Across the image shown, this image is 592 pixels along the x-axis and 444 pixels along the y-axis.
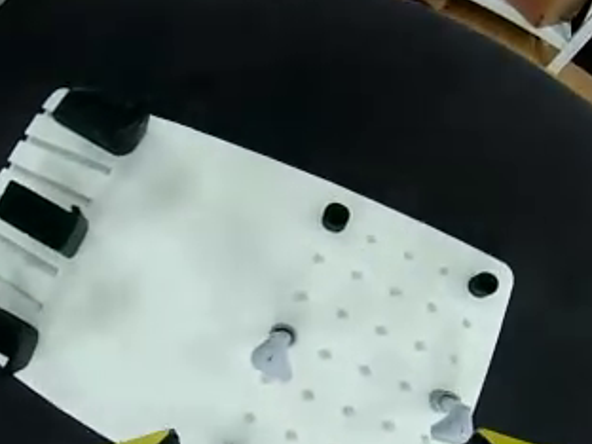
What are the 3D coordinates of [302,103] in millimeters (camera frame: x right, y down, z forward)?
(3, -68, 224)

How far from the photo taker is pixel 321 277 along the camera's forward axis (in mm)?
184

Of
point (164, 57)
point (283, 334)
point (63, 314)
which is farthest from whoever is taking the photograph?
point (164, 57)

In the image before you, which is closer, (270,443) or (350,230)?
(270,443)

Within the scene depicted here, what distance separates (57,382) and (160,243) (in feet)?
0.285

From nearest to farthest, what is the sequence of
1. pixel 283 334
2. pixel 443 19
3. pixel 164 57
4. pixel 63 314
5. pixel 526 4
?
pixel 283 334 < pixel 63 314 < pixel 164 57 < pixel 443 19 < pixel 526 4

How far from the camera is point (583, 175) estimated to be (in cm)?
22.2

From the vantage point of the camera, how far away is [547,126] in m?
0.234

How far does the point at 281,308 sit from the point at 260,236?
35 mm

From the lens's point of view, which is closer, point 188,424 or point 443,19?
point 188,424

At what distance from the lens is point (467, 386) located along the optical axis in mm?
168

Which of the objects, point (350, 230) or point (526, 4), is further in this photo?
point (526, 4)

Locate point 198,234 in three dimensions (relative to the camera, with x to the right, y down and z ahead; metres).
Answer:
(-0.047, 0.005, 0.188)

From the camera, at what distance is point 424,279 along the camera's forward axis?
18.5 cm

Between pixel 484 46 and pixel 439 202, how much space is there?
0.481 feet

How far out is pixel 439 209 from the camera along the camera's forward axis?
0.205 meters

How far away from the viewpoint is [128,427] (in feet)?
0.510

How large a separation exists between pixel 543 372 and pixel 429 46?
22.1 centimetres

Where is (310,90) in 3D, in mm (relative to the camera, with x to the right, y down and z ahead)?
(7, -78, 228)

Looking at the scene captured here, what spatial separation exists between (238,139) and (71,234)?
9.9cm

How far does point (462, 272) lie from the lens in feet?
0.615

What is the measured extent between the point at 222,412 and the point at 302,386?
3.8cm

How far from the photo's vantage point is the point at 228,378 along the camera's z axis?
6.53 inches
